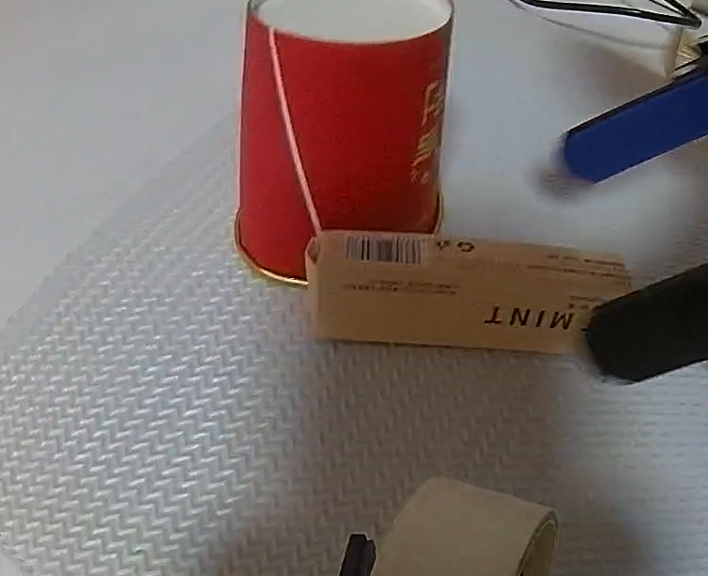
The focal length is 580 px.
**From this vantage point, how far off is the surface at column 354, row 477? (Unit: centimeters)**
It's 14 centimeters away.

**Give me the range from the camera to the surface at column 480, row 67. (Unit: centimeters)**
It's about 26 centimeters away.

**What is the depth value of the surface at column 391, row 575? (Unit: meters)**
0.08 meters or so.

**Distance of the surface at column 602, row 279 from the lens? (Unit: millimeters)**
Around 144 millimeters.

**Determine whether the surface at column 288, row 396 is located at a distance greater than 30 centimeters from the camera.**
nope

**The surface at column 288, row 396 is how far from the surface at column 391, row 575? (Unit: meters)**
It's about 0.07 meters.

